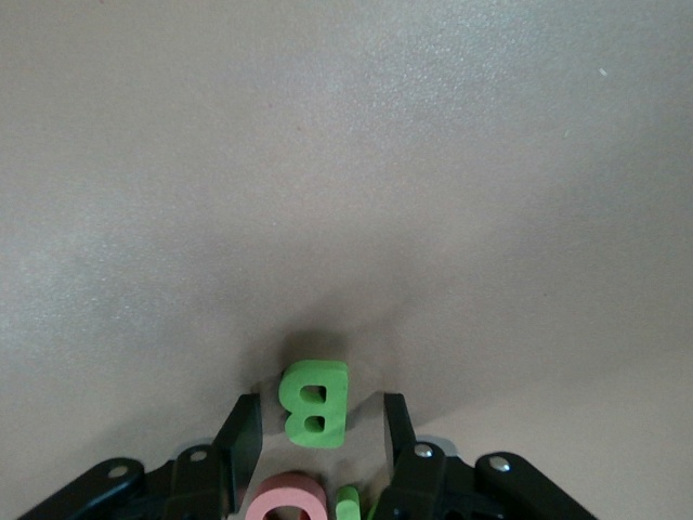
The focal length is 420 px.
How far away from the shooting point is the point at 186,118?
0.463 ft

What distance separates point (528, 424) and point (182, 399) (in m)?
0.136

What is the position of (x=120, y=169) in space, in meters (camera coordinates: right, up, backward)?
(-0.079, 0.032, -0.143)

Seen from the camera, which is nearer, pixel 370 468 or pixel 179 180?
pixel 179 180

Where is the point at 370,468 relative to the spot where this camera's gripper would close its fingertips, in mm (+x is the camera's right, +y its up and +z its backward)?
(20, -23, -3)

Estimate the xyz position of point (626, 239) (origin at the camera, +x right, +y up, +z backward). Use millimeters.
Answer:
(102, 8, -153)

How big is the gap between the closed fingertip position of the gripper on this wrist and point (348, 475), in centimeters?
2.8

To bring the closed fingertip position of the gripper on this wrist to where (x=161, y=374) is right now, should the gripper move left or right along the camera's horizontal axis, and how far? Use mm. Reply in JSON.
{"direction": "left", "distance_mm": 60}

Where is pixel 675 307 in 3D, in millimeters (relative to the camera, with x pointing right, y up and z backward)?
(124, -17, -158)

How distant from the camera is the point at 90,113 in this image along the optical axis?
0.459 feet

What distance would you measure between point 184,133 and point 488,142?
0.105 metres

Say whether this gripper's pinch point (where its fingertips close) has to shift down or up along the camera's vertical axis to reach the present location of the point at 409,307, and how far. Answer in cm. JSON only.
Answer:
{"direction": "up", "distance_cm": 4.3}

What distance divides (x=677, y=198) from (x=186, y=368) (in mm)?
191

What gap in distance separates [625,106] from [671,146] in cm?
2.3

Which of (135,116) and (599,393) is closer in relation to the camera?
(135,116)

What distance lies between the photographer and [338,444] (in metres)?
0.155

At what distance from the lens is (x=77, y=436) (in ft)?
0.527

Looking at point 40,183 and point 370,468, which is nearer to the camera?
point 40,183

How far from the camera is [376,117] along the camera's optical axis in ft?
0.468

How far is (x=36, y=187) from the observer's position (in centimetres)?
14.4

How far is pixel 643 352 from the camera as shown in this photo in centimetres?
16.1

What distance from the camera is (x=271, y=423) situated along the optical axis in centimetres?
16.2

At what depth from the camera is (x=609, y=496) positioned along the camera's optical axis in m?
0.172

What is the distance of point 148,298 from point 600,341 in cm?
17.0

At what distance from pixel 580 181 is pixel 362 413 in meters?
0.118
